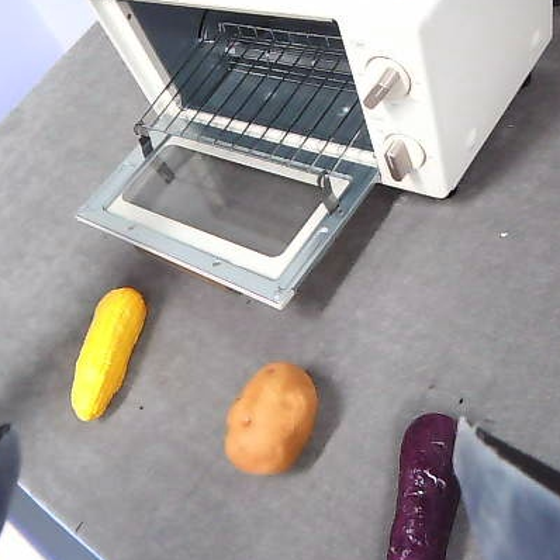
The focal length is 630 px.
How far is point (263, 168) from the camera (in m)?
0.66
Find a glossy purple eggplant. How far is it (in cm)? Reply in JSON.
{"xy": [421, 522], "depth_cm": 41.1}
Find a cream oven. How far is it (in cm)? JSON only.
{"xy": [404, 65], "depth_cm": 44.1}
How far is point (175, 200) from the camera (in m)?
0.71
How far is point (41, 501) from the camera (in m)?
0.57
